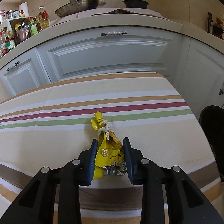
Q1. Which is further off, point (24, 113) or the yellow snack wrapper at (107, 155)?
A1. Point (24, 113)

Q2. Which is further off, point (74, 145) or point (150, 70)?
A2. Point (150, 70)

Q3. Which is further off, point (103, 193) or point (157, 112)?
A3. Point (157, 112)

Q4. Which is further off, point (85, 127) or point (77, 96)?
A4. Point (77, 96)

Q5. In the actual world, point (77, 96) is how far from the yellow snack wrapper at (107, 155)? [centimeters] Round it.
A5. 14 cm

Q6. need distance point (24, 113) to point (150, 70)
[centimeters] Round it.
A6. 64 cm

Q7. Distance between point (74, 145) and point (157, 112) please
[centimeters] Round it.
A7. 14 cm

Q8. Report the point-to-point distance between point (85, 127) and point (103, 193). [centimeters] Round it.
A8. 9 cm

